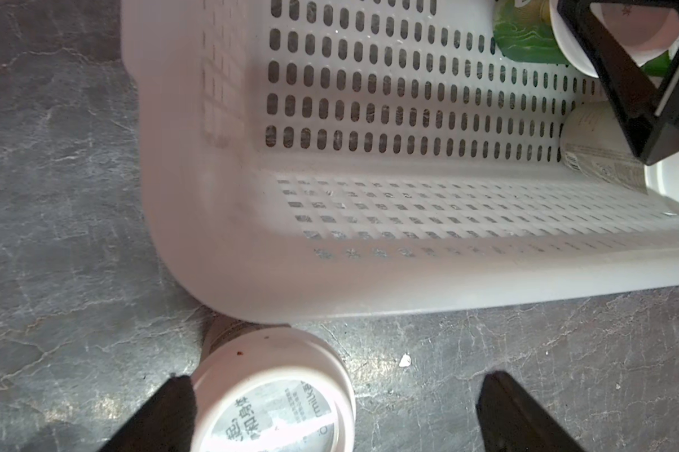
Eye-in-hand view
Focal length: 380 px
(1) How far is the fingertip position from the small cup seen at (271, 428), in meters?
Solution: 0.07 m
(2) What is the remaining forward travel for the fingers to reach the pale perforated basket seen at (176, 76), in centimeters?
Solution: 3 cm
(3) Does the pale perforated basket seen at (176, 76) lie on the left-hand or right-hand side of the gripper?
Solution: left
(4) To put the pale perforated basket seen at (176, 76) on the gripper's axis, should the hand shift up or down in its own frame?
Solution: up
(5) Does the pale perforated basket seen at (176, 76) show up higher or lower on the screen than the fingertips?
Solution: higher
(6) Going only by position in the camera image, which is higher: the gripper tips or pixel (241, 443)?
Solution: the gripper tips
